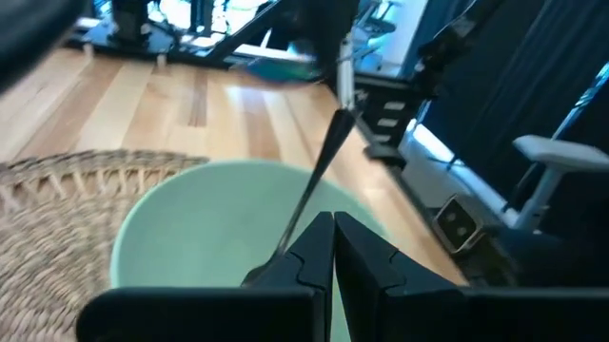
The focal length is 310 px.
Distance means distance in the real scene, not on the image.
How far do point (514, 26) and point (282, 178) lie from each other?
2.40m

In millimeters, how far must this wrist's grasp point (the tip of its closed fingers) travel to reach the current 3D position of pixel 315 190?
121

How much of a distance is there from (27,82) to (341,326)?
18.80 inches

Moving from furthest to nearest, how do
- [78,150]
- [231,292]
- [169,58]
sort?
[169,58], [78,150], [231,292]

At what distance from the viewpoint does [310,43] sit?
229mm

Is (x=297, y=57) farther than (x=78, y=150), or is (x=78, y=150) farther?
(x=297, y=57)

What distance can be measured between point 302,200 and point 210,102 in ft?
0.99

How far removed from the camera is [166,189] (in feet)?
0.58

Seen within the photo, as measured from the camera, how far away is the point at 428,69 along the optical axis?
2.232 ft

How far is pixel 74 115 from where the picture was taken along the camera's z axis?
35.4cm

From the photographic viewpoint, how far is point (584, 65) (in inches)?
63.89

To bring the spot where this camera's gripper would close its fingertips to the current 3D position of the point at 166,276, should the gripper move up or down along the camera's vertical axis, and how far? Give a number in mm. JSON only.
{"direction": "down", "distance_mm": 41}

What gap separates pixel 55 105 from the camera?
36.1 centimetres

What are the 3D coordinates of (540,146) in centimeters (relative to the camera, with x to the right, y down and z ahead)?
(57.4, -6.7, 74.6)

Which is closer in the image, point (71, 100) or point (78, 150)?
point (78, 150)

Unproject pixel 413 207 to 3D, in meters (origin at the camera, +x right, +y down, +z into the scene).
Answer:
(0.126, 0.040, 0.363)

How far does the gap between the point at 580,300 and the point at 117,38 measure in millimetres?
635

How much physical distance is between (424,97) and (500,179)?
171.0cm

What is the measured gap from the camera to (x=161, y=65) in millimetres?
523

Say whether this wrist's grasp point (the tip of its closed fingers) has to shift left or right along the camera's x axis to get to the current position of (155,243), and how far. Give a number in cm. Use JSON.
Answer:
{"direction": "left", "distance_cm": 9.2}

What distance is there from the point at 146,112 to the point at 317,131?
23.3 centimetres

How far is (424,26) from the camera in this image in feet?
8.31

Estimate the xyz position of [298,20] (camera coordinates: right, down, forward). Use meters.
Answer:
(-0.006, -0.113, 0.224)

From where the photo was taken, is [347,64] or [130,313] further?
[347,64]

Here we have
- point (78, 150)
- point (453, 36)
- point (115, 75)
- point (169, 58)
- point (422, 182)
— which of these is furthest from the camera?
point (422, 182)

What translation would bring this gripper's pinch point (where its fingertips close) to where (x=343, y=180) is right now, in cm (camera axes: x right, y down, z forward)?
(3.5, -1.2, 26.5)

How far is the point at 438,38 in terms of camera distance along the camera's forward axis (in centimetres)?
64.8
